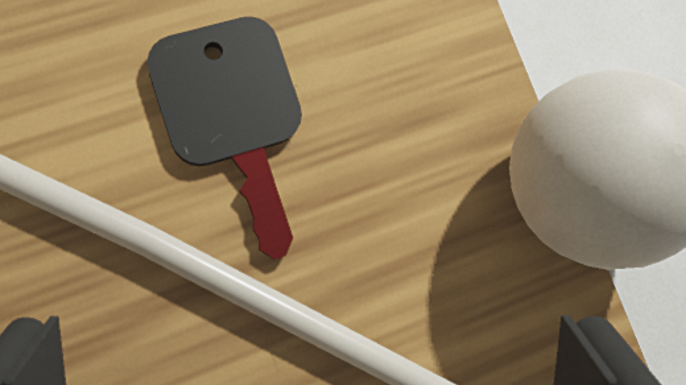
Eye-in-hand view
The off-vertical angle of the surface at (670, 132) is 81°.
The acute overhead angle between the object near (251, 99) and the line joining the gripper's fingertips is 71°.
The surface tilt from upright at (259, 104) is 90°.
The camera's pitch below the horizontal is 75°.
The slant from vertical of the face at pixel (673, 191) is 67°.
